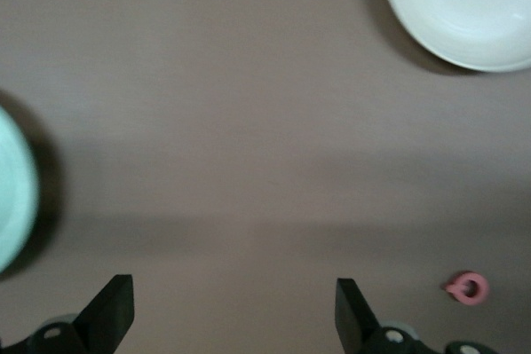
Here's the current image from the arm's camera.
### Relative to the hand, does the mint green plate at [3, 183] fall on the left or right?
(A) left
(B) right
A

### Give the depth of the mint green plate at [3, 183] relative to the camera.
(A) 31.5 cm
(B) 20.3 cm
A

### What's the vertical misalignment between the gripper heading and the mint green plate at [3, 183], seen in the wrist cam?
(A) 3.2 cm down
(B) 3.2 cm up
B

